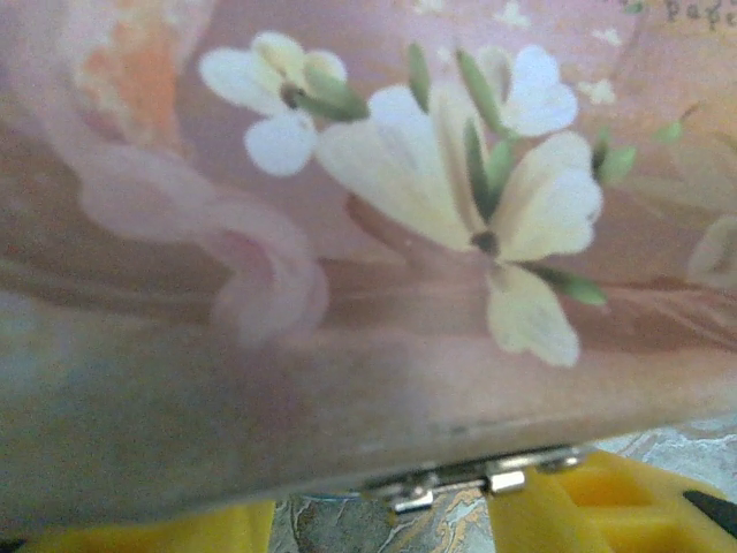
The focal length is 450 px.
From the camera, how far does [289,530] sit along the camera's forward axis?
103 millimetres

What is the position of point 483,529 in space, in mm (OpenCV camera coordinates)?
(28, 65, 116)

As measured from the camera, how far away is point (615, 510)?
0.058 metres

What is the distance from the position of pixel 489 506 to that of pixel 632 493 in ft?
0.092

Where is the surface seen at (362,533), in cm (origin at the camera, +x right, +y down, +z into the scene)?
(-0.3, 6.1, 10.7)

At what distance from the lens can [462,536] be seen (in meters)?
0.114

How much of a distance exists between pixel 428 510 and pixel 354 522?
19 mm

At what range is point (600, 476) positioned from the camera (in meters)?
0.069

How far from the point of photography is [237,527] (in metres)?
0.068

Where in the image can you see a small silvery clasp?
[461, 476]

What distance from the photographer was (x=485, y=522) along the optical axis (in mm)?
117

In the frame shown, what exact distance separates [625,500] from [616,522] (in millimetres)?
13

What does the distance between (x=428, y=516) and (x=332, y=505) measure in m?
0.025

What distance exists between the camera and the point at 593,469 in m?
0.070

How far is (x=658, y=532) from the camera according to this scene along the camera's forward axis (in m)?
0.057
